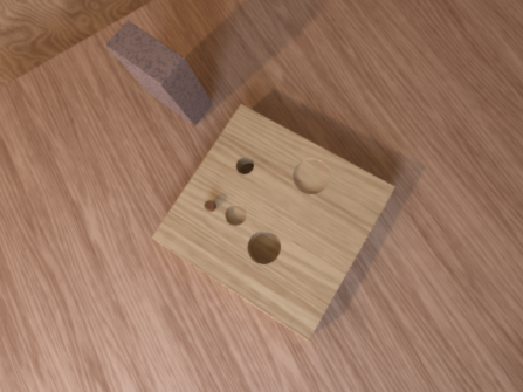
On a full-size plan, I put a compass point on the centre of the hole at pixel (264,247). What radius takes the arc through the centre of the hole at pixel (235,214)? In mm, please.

about 44 millimetres

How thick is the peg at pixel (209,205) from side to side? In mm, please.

about 10 millimetres

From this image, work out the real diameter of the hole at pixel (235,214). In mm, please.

about 22 millimetres

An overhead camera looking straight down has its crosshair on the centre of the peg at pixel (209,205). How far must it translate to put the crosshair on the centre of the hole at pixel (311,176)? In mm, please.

about 107 millimetres

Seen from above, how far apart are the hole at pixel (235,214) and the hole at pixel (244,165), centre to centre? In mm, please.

about 52 millimetres

